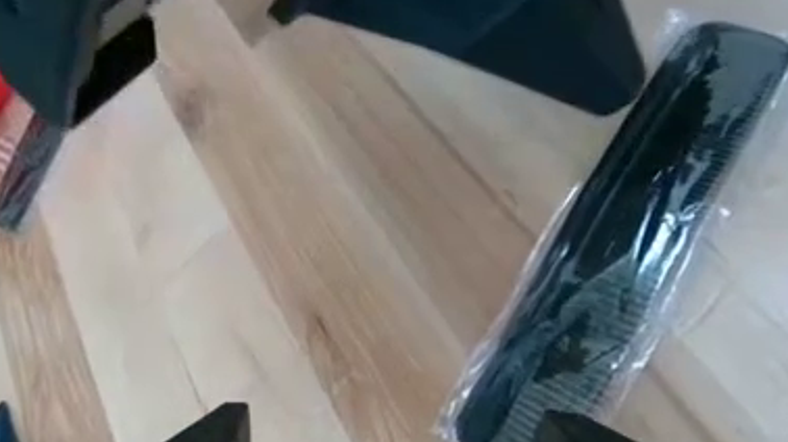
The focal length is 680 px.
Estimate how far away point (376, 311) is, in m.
0.209
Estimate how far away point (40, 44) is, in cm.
9.7
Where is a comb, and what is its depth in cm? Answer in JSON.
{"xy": [628, 232], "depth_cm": 17.3}
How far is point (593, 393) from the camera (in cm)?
16.8
